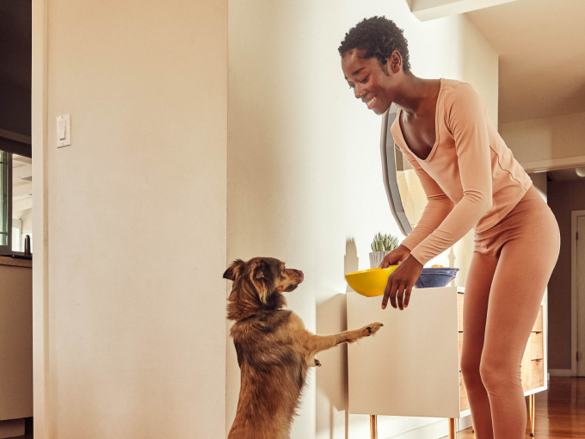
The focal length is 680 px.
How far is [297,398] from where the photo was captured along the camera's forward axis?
183 centimetres

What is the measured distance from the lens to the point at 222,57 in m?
2.13

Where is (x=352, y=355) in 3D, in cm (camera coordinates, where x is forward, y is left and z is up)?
(258, -23, -52)

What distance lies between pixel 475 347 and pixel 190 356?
0.86m

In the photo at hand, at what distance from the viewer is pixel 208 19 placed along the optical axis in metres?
2.16

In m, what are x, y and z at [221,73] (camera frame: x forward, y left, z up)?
(2.12, 0.22, 0.45)

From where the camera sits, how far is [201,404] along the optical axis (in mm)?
2084

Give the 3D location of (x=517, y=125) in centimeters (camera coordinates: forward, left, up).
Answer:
(623, -207, 87)

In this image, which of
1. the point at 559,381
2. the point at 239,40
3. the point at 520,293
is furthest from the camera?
the point at 559,381

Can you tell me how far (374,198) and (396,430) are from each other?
99cm

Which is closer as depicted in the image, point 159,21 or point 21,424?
point 159,21

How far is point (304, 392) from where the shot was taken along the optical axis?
2.34m

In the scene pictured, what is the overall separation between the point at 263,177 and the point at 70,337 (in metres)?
0.92

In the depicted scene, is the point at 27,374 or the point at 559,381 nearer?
the point at 27,374

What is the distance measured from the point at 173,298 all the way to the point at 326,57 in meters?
1.12

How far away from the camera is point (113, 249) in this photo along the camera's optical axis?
7.75 ft

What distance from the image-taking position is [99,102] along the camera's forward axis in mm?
2430

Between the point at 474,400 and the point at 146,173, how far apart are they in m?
1.26

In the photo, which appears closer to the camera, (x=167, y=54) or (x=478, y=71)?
(x=167, y=54)

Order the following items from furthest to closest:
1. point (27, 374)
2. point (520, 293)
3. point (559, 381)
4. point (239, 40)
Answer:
point (559, 381) → point (27, 374) → point (239, 40) → point (520, 293)

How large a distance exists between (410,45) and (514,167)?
162cm

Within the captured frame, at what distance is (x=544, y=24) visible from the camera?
13.6 feet

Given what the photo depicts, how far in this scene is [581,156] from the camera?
231 inches
